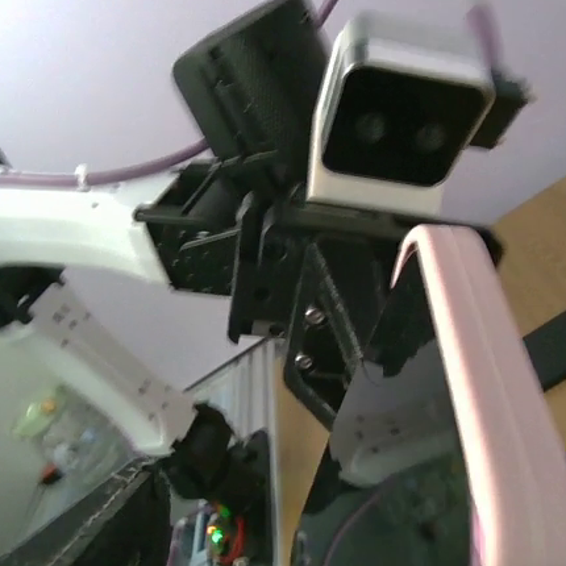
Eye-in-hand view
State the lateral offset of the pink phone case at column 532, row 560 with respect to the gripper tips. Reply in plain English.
The left/right gap between the gripper fingers and the pink phone case at column 532, row 560 measures 2.1 cm to the right.

